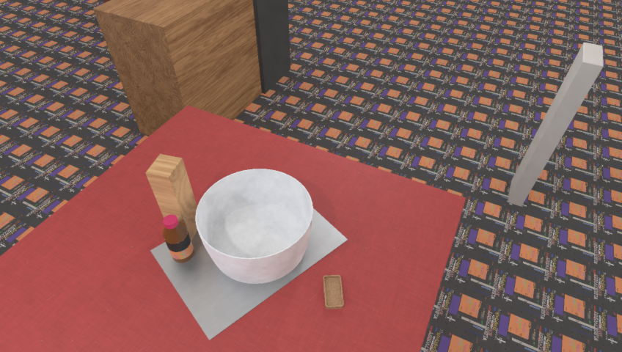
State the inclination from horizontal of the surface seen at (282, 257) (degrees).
87°.
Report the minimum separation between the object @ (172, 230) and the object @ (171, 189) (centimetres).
1.1 cm.
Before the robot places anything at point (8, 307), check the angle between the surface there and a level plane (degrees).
0°.
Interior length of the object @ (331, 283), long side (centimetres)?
7.1 cm.
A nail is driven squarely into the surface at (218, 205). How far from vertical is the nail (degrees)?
83°.
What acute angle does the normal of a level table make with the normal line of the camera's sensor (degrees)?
45°.
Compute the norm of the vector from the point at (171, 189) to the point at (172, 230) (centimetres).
9.1 cm.
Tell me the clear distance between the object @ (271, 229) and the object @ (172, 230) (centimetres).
2.7 cm.
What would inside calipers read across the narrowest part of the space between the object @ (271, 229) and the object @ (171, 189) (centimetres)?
3.2 cm.
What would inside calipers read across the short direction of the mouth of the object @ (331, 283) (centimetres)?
3.5 cm.
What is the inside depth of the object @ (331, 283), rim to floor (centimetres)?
0.8 cm.
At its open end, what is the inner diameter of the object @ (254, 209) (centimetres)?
25.5 cm.
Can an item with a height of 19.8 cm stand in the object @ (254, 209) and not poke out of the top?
Nope.
